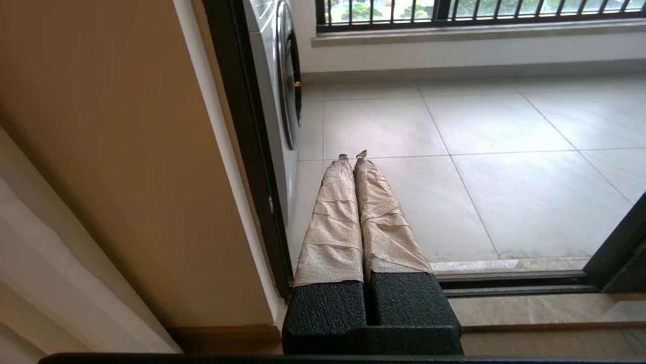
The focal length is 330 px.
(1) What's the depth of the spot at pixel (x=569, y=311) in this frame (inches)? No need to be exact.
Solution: I'd say 37 inches.
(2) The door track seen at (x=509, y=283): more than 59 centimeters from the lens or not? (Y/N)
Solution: Y
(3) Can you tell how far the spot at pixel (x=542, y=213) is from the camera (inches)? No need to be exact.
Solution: 51 inches.
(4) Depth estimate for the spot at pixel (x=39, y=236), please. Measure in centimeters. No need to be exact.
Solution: 48 centimeters.
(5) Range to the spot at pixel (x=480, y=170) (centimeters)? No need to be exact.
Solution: Looks like 150 centimeters.
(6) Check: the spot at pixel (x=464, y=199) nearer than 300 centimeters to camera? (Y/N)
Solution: Y
